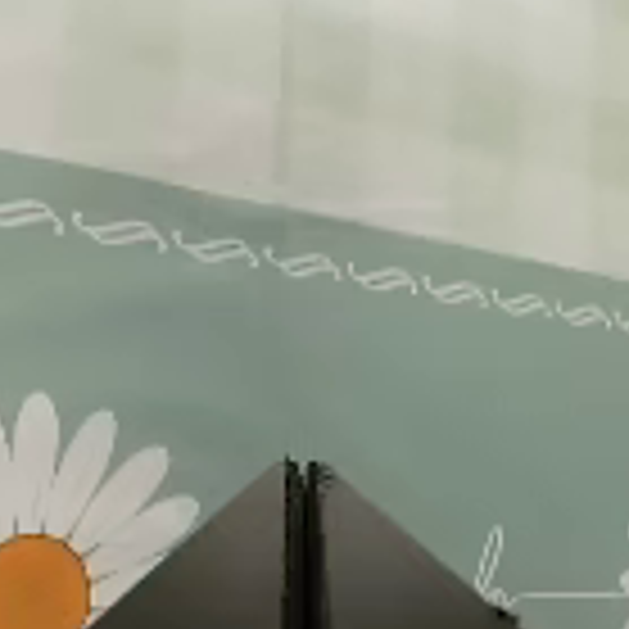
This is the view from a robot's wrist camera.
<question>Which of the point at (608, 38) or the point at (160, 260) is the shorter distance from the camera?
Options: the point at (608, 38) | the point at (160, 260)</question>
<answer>the point at (160, 260)</answer>
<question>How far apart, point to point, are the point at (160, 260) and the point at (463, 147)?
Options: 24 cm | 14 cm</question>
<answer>14 cm</answer>
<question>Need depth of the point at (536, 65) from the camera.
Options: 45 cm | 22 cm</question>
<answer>45 cm</answer>
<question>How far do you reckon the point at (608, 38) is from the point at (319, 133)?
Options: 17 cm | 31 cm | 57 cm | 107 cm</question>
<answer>17 cm</answer>
